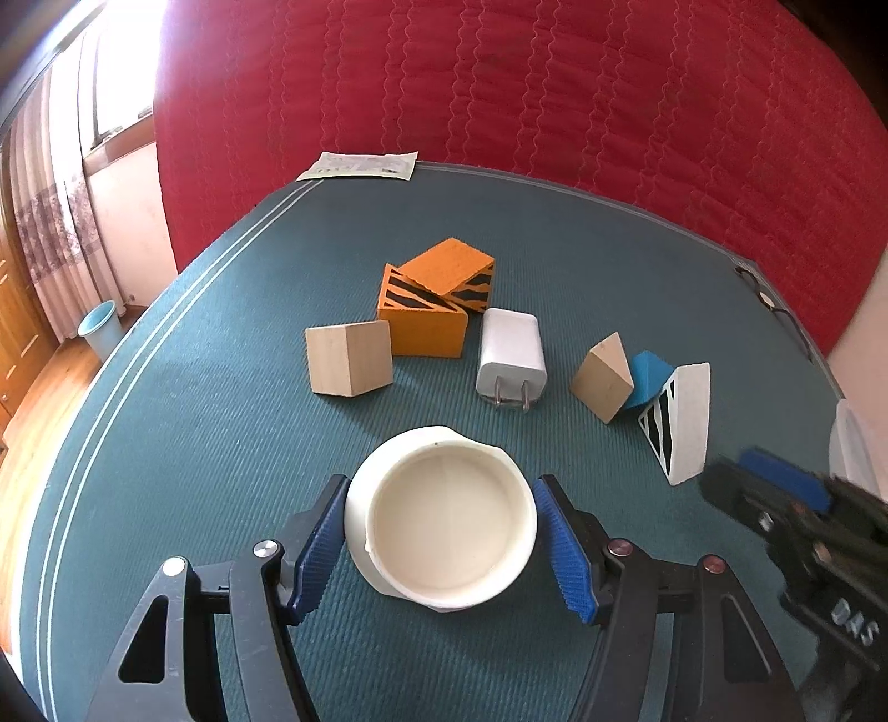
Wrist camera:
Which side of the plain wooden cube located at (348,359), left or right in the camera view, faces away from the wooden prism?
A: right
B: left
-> B
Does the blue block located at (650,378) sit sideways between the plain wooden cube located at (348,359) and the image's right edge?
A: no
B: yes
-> B
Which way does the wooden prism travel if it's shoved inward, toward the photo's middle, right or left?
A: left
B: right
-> A
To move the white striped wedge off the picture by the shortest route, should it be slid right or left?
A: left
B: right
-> B
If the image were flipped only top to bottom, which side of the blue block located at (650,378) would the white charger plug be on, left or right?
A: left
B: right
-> A
